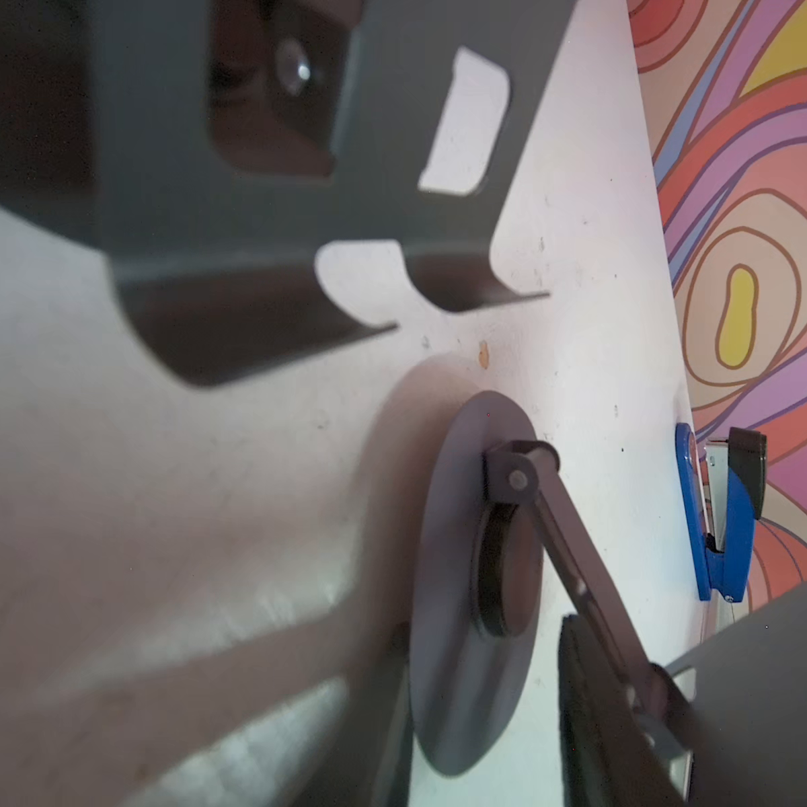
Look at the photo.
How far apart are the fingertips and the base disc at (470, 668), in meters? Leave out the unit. 0.016
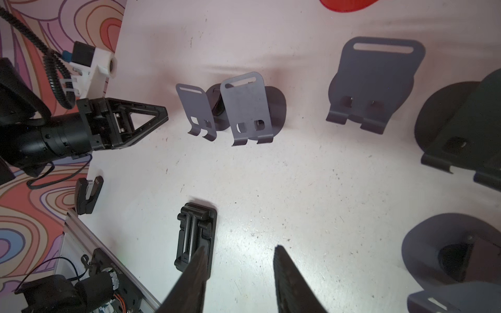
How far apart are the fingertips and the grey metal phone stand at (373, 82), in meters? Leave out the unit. 0.189
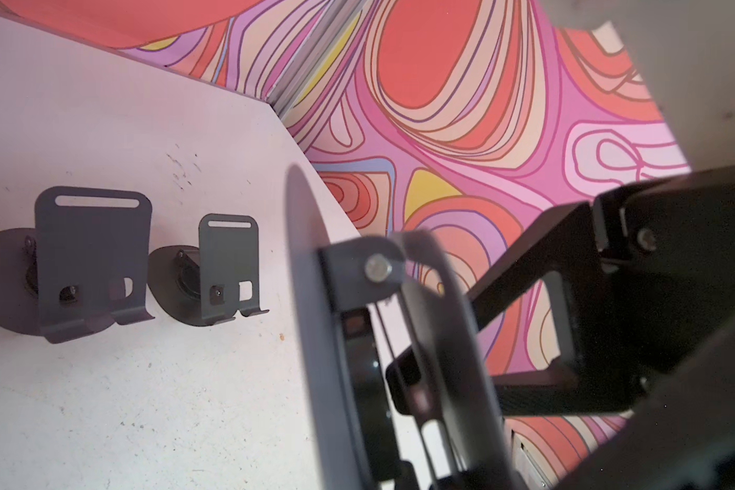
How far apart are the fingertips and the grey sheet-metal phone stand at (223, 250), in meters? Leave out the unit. 0.244
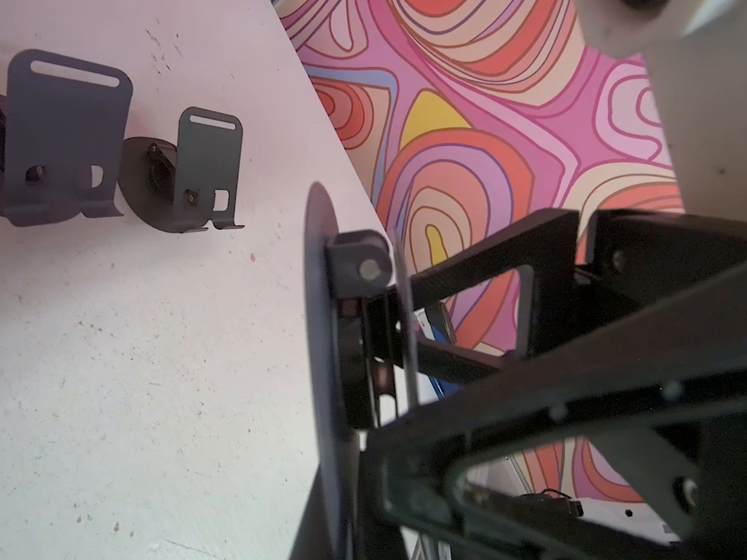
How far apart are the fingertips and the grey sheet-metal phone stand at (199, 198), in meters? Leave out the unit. 0.246
